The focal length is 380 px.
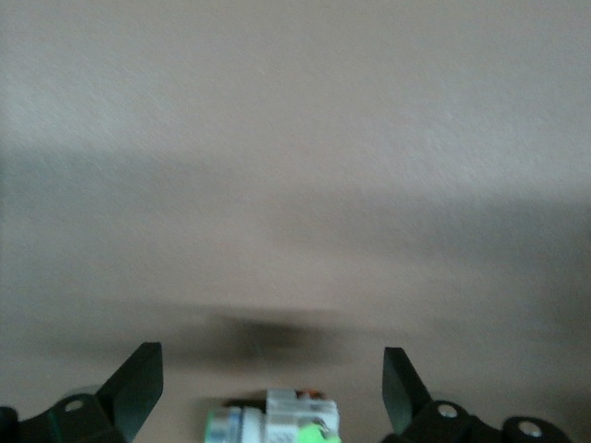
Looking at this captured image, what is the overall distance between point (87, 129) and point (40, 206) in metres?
0.043

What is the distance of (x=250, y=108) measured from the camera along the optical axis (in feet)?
0.568

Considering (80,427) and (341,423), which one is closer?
(80,427)

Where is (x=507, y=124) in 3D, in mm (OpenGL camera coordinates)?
(101, 46, -178)

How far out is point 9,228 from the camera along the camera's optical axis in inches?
6.94

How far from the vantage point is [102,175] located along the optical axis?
0.175 m

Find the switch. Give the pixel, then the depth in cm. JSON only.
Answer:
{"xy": [276, 431], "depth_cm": 16.7}

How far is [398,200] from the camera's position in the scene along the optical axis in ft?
0.595

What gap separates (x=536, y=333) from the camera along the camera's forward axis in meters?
0.193

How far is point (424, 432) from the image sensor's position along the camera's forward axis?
9.4 centimetres

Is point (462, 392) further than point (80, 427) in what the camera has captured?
Yes

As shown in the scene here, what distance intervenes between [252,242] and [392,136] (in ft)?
0.273

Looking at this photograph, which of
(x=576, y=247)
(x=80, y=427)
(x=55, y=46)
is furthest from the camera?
(x=576, y=247)

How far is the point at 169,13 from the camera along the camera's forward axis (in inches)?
6.55

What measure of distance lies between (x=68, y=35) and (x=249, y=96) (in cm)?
8.3

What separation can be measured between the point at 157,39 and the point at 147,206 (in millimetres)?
75

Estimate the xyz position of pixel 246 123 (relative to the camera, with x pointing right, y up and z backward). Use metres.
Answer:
(-0.023, 0.045, -0.174)

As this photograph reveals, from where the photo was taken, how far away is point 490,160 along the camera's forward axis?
18.0 centimetres
